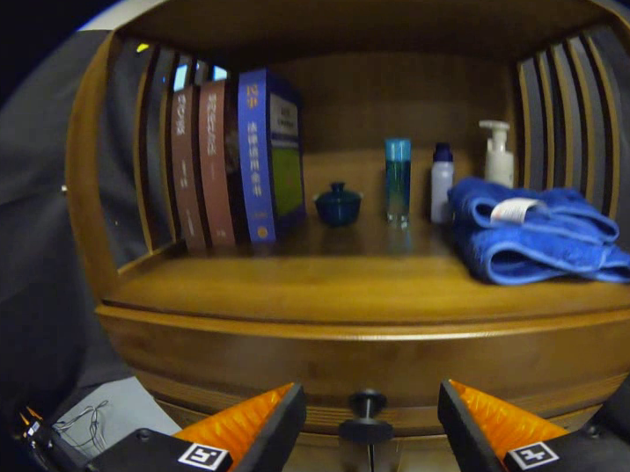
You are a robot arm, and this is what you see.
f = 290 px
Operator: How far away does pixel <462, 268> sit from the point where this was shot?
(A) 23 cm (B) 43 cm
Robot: (A)
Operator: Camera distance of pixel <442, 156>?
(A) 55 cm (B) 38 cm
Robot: (B)
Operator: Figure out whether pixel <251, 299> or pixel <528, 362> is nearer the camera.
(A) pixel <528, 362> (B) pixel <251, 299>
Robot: (A)
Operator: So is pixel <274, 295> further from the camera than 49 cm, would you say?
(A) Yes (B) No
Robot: (B)
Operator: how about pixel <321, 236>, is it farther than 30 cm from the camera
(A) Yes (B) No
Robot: (A)
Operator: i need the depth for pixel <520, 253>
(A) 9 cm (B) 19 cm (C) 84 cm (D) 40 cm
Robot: (B)
